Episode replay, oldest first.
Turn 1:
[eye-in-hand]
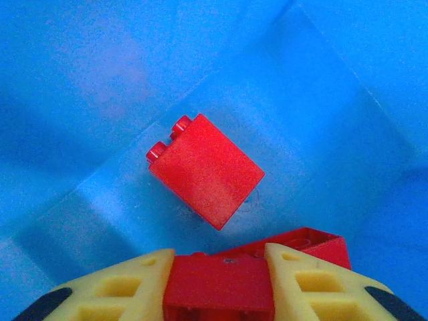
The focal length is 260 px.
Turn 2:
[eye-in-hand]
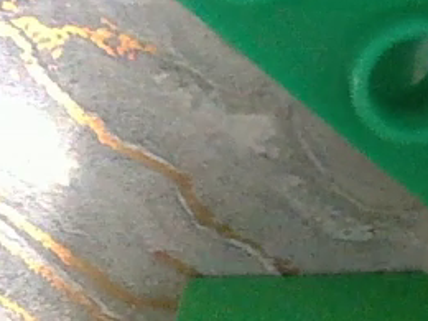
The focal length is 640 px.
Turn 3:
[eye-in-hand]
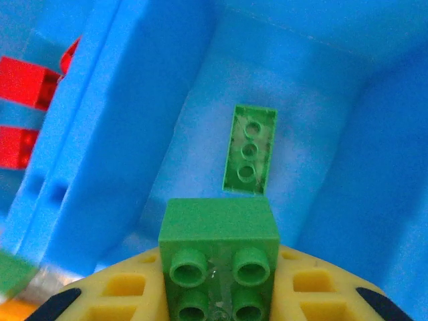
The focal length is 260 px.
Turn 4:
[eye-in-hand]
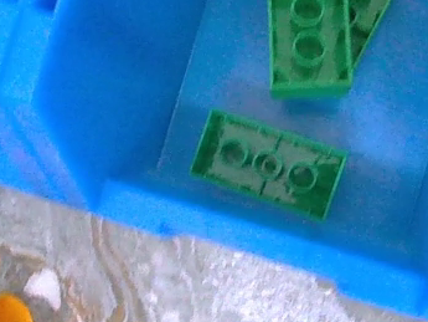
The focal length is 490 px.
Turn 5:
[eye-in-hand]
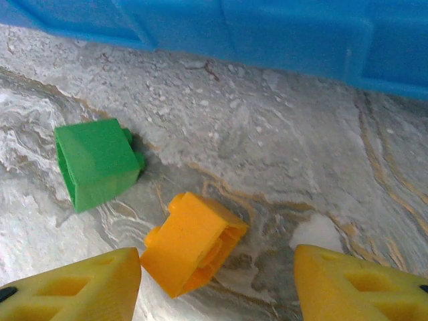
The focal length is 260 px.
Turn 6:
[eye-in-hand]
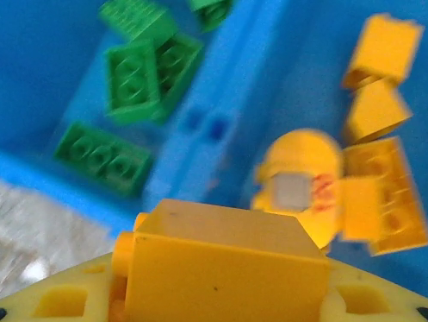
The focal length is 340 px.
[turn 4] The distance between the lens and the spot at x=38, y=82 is 14.0 centimeters.
